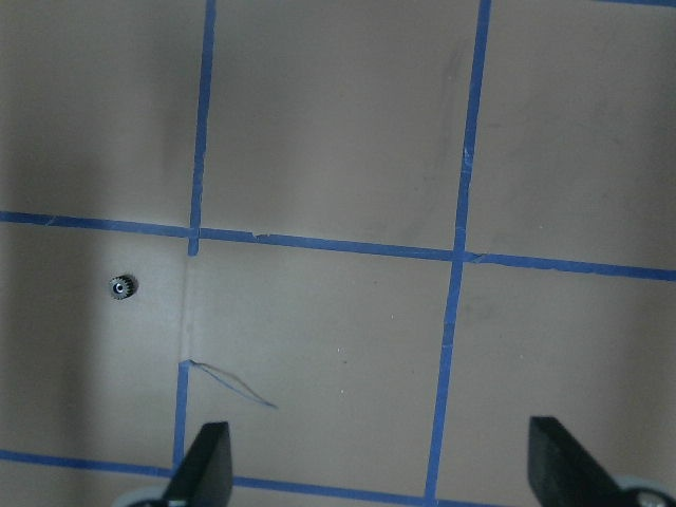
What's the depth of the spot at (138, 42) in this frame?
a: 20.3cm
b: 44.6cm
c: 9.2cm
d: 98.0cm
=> b
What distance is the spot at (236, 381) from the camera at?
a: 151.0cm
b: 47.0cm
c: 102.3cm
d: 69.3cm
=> b
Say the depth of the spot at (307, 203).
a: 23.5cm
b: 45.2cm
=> b
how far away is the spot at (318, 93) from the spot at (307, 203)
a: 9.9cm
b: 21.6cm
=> a
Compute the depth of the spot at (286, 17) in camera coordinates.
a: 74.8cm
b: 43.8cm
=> b
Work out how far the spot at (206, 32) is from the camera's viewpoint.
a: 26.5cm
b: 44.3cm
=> b
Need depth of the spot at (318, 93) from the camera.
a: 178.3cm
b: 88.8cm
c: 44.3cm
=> c
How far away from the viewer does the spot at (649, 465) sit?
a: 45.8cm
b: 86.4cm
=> a
